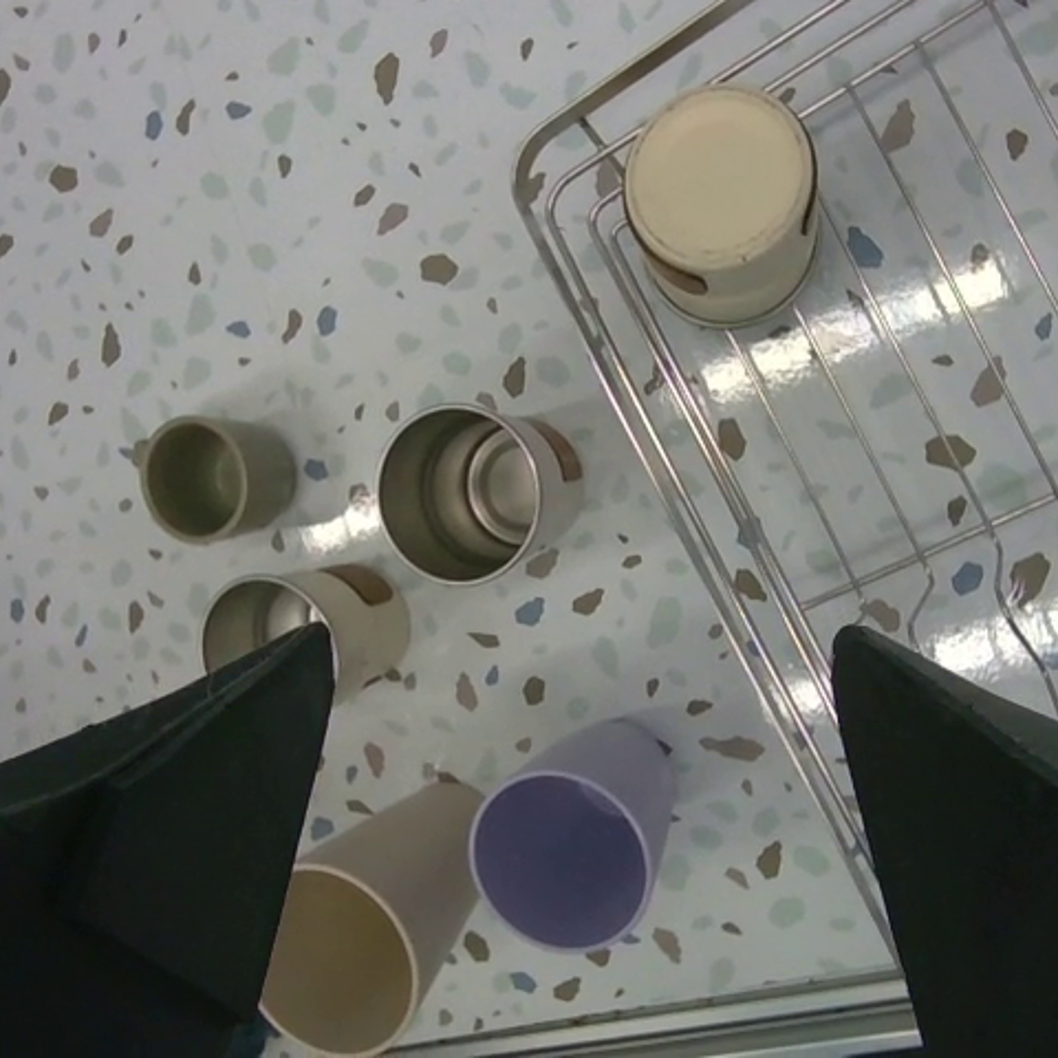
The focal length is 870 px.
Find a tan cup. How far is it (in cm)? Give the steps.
Location: (214, 474)
Opposite edges: (142, 480), (294, 480)
Apparent size = 294 - 142 = 152 px
True size ≈ 7.7 cm
Depth = focal length · true size / apparent size = 870 · 7.7 / 152 = 44.1 cm
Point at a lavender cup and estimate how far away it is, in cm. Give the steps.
Location: (567, 836)
Opposite edges: (495, 912), (671, 775)
Apparent size = √((671 - 495)² + (912 - 775)²) = 223 px
True size ≈ 10.2 cm
Depth = focal length · true size / apparent size = 870 · 10.2 / 223 = 39.8 cm
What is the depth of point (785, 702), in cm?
39.7
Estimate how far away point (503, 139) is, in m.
0.431
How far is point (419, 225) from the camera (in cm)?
44.9
